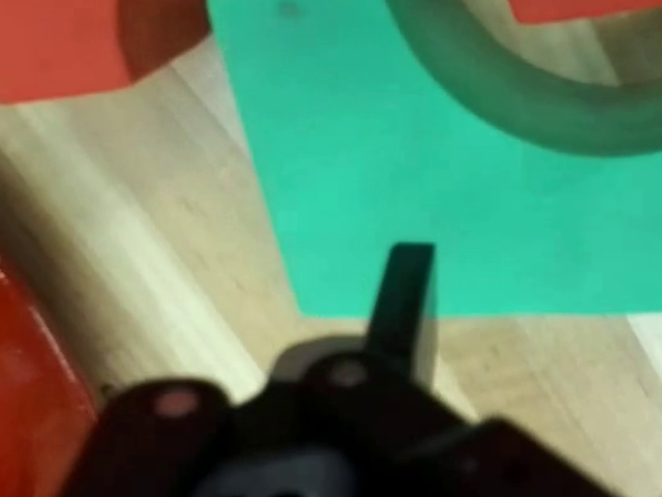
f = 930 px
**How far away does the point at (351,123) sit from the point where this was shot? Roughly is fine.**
0.18m

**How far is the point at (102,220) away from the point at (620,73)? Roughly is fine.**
0.15m

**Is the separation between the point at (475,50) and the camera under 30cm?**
Yes

